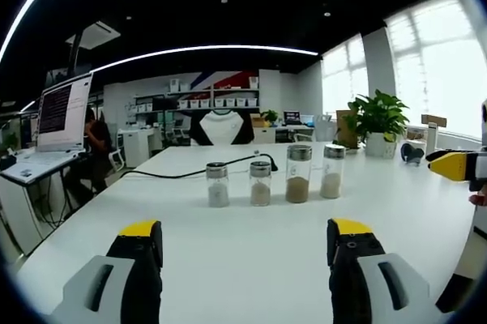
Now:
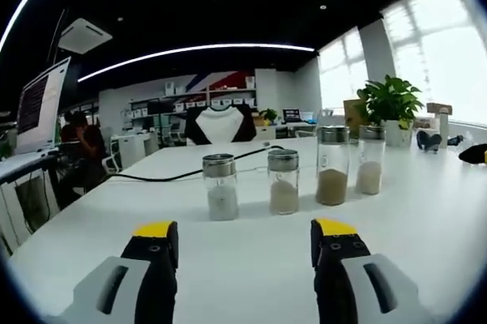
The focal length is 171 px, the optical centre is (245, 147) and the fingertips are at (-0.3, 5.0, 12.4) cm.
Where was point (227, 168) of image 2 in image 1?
[222, 172]
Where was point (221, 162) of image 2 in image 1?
[219, 168]
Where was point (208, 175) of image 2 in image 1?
[210, 177]
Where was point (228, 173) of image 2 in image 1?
[222, 176]
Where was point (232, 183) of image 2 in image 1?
[225, 182]
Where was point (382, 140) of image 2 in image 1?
[341, 158]
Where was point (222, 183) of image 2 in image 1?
[218, 181]
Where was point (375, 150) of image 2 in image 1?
[337, 164]
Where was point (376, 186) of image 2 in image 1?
[335, 192]
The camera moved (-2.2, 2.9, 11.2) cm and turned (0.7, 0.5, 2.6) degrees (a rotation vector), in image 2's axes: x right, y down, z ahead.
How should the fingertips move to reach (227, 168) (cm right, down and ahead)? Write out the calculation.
Same point in image 1: (222, 172)
Lens distortion: small
With the camera's turn undone = (222, 172) rotated by (-0.7, -0.5, -2.6) degrees = (222, 175)
Parallax in y = 175 - 168 = 7 px, too small to triangulate
Depth by eye ≈ 21.5 cm
Right of the camera = (x - centre x) × depth / focal length = (227 - 245) × 21.5 / 171 = -2.3 cm
Down from the camera = (y - centre y) × depth / focal length = (168 - 147) × 21.5 / 171 = 2.6 cm
From the fingertips = (right, down, depth) - fingertips = (-2.3, 2.6, 21.5) - (-0.3, 5.0, 12.4) = (-2.0, -2.4, 9.1) cm
Between the fingers? no
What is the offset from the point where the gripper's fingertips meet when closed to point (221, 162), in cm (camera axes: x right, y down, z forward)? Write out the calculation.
Same point in image 1: (219, 168)
Lens distortion: small
With the camera's turn undone = (219, 168) rotated by (-0.7, -0.5, -2.6) degrees = (218, 171)
Parallax in y = 171 - 162 = 9 px, too small to triangulate
Depth by eye ≈ 21.3 cm
Right of the camera = (x - centre x) × depth / focal length = (221 - 245) × 21.3 / 171 = -3.0 cm
Down from the camera = (y - centre y) × depth / focal length = (162 - 147) × 21.3 / 171 = 1.9 cm
From the fingertips = (right, down, depth) - fingertips = (-3.0, 1.9, 21.3) - (-0.3, 5.0, 12.4) = (-2.7, -3.1, 8.9) cm
Between the fingers? no
